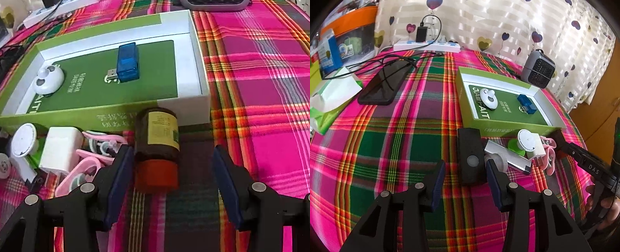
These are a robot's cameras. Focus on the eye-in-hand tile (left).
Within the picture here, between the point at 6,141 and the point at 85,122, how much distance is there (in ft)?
0.404

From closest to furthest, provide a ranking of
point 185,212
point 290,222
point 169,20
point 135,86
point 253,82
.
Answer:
point 290,222, point 185,212, point 253,82, point 135,86, point 169,20

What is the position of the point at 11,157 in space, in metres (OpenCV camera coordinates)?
(-0.152, 0.039, 0.167)

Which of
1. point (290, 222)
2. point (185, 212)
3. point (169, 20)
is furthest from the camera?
point (169, 20)

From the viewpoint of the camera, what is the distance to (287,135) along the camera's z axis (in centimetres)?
13.4

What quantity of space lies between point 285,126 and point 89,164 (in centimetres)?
15.9

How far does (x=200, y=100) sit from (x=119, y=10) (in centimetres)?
30.8

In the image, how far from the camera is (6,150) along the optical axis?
0.572ft

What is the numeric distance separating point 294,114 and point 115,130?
158 mm

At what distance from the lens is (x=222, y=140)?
14.6cm

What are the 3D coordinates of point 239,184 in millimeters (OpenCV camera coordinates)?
(37, 27, 80)

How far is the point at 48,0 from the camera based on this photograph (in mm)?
395

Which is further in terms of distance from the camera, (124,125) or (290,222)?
(124,125)

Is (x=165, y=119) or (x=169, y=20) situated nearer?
(x=165, y=119)

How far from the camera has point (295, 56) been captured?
0.179 meters

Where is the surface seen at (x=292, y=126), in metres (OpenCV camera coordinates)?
(0.115, 0.004, 0.136)

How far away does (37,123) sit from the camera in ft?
0.539

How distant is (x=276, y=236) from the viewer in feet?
0.161

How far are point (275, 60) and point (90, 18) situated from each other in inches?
13.45

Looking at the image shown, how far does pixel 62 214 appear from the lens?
0.067 meters

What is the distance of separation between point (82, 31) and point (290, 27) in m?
0.306

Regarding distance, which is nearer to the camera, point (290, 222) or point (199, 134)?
point (290, 222)

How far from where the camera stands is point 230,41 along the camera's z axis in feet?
0.687
